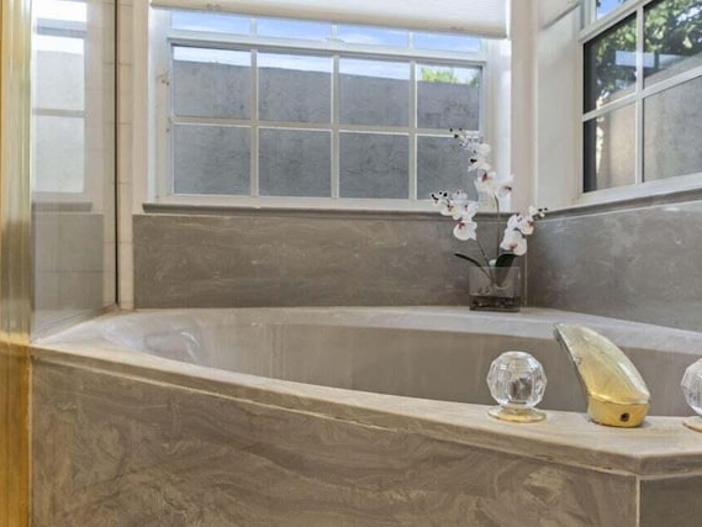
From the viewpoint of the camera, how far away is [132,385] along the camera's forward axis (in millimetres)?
775

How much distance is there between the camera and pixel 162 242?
1661mm

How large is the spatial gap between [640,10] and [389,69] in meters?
0.80

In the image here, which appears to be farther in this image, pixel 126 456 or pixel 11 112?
pixel 11 112

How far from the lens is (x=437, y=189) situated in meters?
1.99

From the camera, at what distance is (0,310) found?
1.01m

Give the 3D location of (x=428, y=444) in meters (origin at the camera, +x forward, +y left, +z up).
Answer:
(0.54, -0.08, -0.18)

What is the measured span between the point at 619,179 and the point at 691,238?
55 cm

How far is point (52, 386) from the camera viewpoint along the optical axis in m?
0.92

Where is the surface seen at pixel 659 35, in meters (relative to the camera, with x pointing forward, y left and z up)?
(1.45, -0.82, 0.60)

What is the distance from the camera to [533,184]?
1842 millimetres

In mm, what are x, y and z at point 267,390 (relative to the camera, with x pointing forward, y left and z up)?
(641, 97, -147)

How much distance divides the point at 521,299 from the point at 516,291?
0.16 meters

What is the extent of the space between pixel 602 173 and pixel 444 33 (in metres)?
0.68

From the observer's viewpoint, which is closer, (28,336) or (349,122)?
(28,336)

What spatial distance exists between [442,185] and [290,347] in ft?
2.82

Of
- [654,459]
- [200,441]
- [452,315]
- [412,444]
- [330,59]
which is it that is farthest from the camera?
[330,59]

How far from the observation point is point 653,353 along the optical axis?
107cm

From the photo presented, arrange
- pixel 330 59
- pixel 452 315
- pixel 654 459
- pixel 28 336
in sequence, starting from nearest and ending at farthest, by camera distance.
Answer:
pixel 654 459
pixel 28 336
pixel 452 315
pixel 330 59

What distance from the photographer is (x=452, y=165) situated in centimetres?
199

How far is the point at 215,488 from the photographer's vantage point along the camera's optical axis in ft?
2.22

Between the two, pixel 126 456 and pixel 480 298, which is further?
pixel 480 298

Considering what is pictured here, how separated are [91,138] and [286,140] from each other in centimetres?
64
